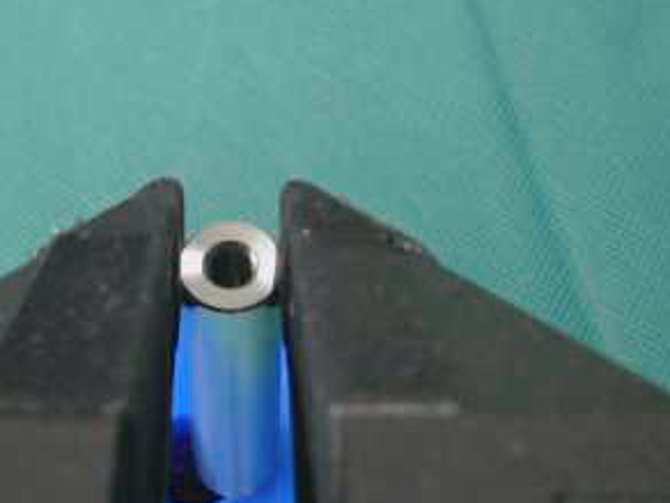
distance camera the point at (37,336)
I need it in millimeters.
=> 108 mm
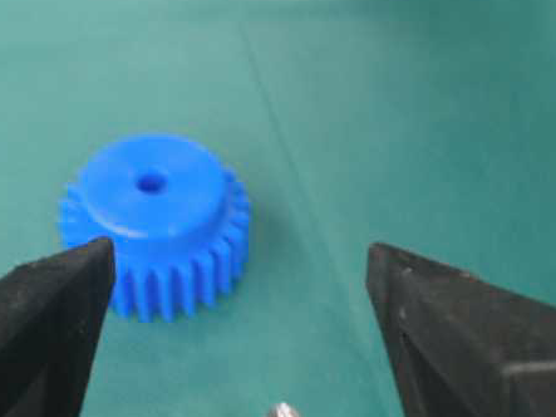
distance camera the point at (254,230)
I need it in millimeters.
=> 373 mm
